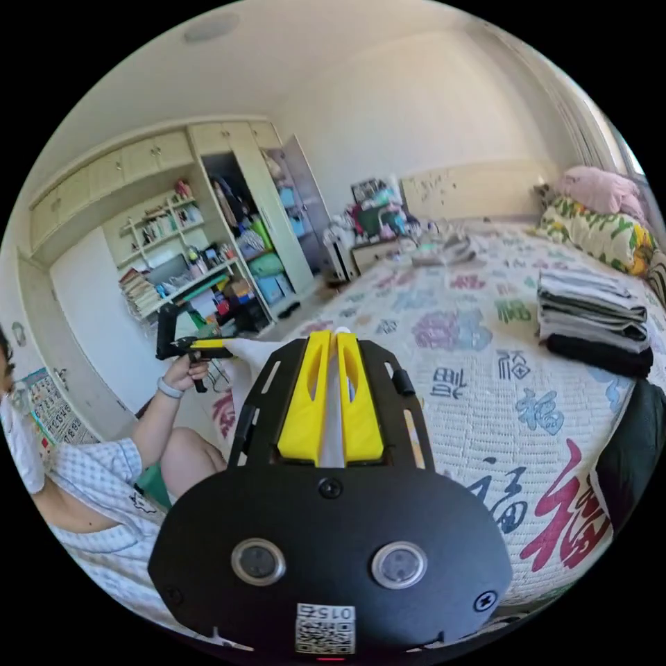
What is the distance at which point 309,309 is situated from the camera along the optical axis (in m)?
1.968

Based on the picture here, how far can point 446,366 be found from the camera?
0.932 ft

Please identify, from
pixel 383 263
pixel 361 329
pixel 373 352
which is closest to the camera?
pixel 373 352

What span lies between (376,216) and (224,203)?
146.5 centimetres

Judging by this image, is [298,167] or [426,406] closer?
[426,406]

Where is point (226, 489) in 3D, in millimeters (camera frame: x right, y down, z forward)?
(-31, 44, 41)

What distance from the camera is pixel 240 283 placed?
5.627 ft

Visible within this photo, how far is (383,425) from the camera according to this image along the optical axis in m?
0.065

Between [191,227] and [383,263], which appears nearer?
[383,263]

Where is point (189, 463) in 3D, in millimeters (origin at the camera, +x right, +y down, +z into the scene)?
(-320, 280, 305)

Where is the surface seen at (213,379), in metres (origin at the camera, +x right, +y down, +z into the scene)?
(-1.017, 0.361, 1.446)

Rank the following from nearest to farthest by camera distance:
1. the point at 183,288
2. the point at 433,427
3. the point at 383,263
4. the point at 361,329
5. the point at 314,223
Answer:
the point at 433,427
the point at 361,329
the point at 383,263
the point at 183,288
the point at 314,223

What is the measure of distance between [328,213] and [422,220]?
1184 mm

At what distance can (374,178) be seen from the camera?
1.507 meters

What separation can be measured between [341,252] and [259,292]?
0.911 m

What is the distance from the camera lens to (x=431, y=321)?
15.59 inches

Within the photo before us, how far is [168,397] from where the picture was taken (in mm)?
311

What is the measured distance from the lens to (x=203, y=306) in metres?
1.678

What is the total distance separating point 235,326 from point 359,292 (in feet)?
6.012

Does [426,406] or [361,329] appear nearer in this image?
[426,406]

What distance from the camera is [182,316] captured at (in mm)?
1429

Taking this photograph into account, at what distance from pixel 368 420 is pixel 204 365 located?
0.387m

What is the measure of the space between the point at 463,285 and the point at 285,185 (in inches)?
95.94
